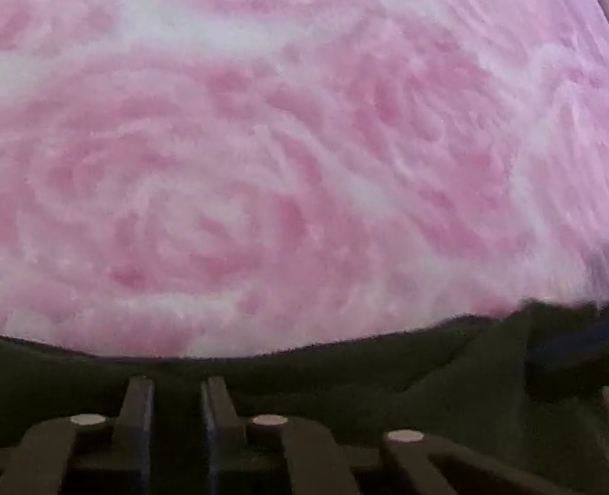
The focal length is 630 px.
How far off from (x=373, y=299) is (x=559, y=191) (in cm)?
11.4

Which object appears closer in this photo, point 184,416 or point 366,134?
point 184,416

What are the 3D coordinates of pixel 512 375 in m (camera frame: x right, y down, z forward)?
(0.064, 0.037, 0.178)

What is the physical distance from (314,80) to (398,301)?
83mm

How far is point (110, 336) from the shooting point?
0.487 ft

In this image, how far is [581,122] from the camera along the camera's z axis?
0.915ft

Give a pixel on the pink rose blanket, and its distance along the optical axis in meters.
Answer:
[98,41], 0.187 meters

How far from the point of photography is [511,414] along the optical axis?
177mm

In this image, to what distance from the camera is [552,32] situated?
0.31 m

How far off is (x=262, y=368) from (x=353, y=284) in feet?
0.14

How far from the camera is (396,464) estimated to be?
3.44 inches

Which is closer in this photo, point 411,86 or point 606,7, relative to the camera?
point 411,86

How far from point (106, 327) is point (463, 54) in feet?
0.64

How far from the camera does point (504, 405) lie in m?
0.18

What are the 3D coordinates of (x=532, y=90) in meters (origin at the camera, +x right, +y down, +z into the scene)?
(0.107, -0.071, 0.269)

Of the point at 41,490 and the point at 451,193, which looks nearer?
the point at 41,490

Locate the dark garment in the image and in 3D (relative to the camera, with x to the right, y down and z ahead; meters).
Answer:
[14,377], at (-0.062, 0.029, 0.124)

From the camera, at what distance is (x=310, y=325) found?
0.565 ft

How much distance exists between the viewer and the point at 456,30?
266mm
